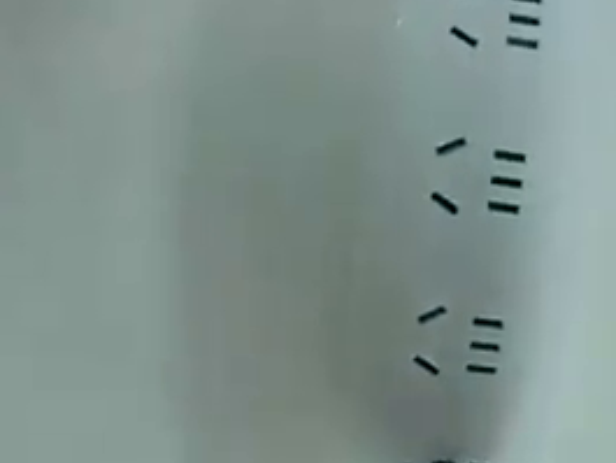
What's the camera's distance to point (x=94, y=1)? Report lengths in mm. 139 millimetres
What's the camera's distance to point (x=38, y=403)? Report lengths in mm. 163 millimetres
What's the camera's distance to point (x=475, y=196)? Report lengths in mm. 112 millimetres
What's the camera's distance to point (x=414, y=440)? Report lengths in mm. 122 millimetres
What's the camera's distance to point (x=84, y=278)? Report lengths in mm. 148 millimetres
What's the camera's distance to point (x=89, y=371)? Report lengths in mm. 152 millimetres
